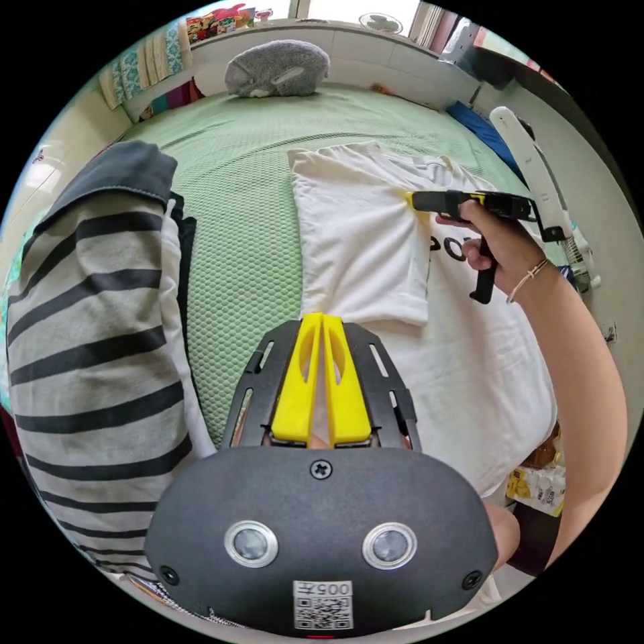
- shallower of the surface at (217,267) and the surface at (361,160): The surface at (217,267).
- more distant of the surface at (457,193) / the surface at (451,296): The surface at (451,296).
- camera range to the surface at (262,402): 2.8 in.
